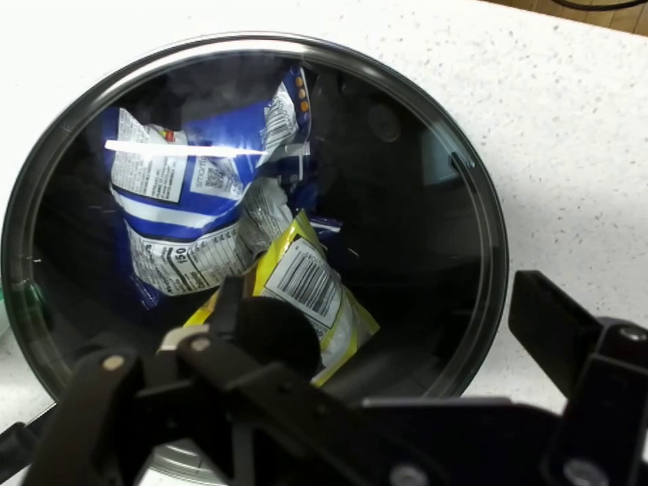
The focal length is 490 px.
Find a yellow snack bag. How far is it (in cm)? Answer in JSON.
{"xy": [292, 275], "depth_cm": 26.3}
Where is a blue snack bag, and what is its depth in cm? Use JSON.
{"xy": [205, 213], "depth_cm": 27.0}
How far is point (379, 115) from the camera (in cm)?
28.9
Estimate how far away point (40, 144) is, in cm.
25.7
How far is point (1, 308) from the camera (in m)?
0.326
